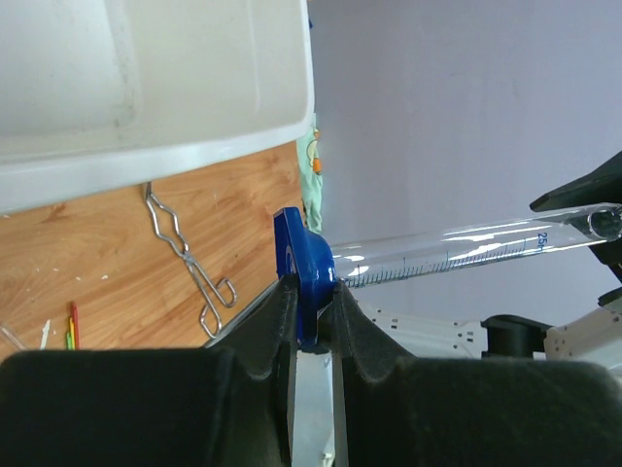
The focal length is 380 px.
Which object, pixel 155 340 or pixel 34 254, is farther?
pixel 155 340

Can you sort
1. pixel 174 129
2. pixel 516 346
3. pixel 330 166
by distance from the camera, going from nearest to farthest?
pixel 174 129, pixel 516 346, pixel 330 166

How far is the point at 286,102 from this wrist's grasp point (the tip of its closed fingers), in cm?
23.2

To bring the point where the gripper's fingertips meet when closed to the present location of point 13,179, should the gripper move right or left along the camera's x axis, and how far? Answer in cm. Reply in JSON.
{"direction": "left", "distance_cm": 8.7}

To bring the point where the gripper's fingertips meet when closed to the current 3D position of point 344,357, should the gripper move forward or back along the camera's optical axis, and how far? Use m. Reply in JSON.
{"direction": "back", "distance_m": 0.076}

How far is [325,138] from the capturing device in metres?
0.825

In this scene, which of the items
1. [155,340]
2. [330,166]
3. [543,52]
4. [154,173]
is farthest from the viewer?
[330,166]

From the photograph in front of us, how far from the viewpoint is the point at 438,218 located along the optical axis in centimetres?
79.5

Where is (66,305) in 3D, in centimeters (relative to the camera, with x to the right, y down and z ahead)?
(-20.7, 5.6, 31.0)

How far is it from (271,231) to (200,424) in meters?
0.626

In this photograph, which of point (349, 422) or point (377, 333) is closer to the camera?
point (349, 422)

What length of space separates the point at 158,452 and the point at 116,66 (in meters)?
0.408

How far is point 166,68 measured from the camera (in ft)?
1.205

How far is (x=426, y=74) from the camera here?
2.344ft

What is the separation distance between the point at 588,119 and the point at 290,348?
76.9 centimetres

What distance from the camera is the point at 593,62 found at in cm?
62.0

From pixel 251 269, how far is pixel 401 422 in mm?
564

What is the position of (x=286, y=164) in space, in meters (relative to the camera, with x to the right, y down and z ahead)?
(-0.058, -0.135, 0.712)

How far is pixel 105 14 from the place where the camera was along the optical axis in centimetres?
33.9

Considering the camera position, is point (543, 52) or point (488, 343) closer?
point (488, 343)

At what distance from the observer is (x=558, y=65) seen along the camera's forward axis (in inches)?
25.11

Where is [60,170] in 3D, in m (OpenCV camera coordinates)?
(-0.083, -0.022, 0.122)

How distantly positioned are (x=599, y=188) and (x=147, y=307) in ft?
1.314

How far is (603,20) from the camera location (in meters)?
0.599

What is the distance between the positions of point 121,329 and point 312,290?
309mm

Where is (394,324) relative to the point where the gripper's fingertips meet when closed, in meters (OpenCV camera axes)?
(0.112, 0.108, 0.401)

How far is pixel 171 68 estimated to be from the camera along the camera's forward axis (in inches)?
14.41
